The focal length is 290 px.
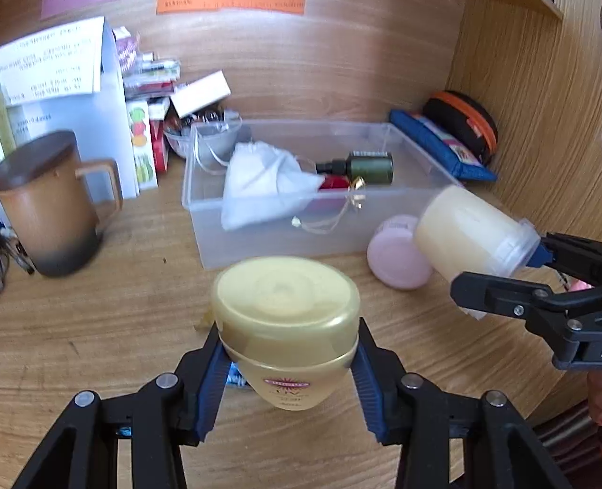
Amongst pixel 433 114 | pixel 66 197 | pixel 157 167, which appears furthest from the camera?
pixel 433 114

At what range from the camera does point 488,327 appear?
23.0cm

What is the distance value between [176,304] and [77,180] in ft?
0.45

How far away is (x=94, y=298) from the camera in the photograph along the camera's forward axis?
0.20 m

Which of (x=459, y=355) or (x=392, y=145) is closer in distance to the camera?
(x=459, y=355)

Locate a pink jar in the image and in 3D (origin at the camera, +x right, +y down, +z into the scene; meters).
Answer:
(398, 258), at (0.079, 0.011, 0.228)

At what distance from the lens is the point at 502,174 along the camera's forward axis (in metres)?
0.41

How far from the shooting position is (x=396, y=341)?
212 millimetres

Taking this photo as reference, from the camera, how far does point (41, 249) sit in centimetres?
17.7

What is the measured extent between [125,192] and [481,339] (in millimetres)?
411

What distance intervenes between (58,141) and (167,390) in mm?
228

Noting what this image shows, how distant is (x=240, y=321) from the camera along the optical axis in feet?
0.28

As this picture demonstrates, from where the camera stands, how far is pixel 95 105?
0.22 meters

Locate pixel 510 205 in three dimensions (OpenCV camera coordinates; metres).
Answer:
(0.361, -0.070, 0.403)

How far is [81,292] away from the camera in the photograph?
201mm

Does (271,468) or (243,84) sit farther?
(243,84)

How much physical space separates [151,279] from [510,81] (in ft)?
1.90

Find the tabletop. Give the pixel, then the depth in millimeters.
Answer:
[102, 334], 179 millimeters

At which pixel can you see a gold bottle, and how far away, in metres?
(287,325), 0.084 metres

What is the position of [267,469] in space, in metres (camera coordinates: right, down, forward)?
(-0.019, 0.134, 0.134)
